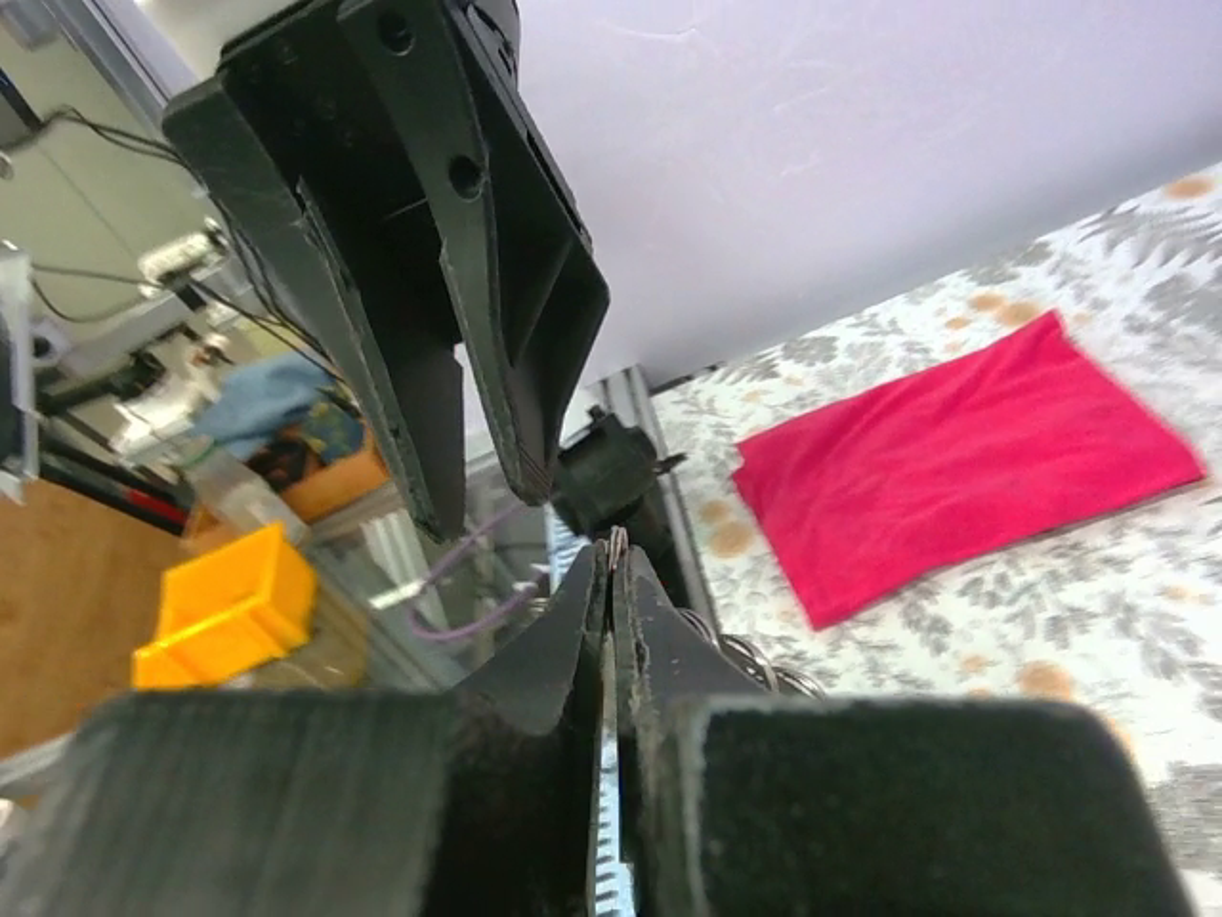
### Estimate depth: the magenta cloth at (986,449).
573 mm.

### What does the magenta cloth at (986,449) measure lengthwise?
291 mm.

